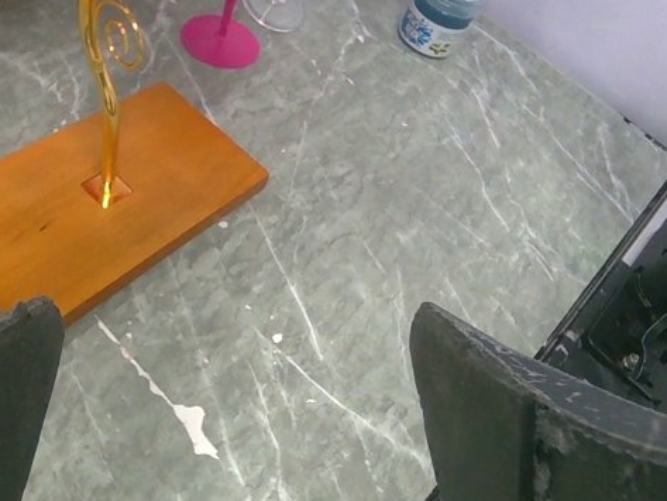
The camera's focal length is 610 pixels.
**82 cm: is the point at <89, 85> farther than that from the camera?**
no

